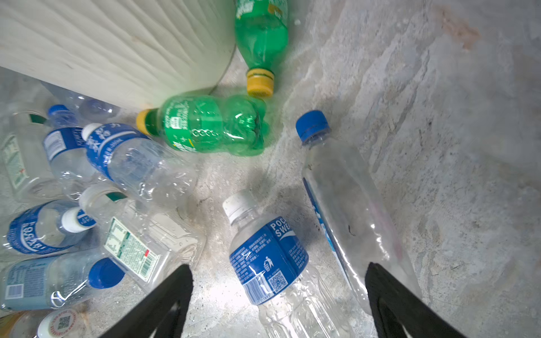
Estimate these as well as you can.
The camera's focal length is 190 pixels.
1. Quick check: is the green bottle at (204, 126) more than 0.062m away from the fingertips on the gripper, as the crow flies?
Yes.
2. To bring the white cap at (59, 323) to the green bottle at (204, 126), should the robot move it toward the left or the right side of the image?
Right.
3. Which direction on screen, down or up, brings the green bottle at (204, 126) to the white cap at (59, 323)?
Down.
